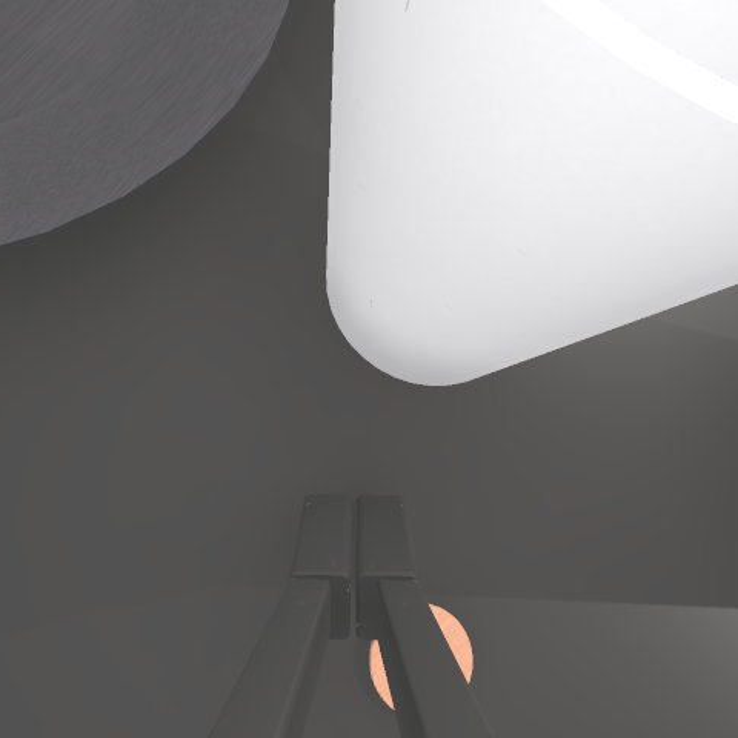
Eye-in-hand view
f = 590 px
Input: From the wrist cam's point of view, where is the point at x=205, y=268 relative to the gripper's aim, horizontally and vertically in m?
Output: The sideways and vertical offset from the gripper's axis to the point at x=205, y=268 is 0.038m left and 0.054m up.
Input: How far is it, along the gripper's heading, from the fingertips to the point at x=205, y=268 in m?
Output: The approach-axis offset between the TCP and the point at x=205, y=268 is 0.029m.
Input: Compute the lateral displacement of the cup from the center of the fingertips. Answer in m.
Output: Laterally, the cup lies away from the gripper tips by 0.018m right.
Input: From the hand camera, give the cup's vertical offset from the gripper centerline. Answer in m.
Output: In end-effector coordinates, the vertical delta from the gripper's pointing axis to the cup is 0.070m up.
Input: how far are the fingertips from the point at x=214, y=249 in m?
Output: The point at x=214, y=249 sits 0.076m from the gripper's fingertips.
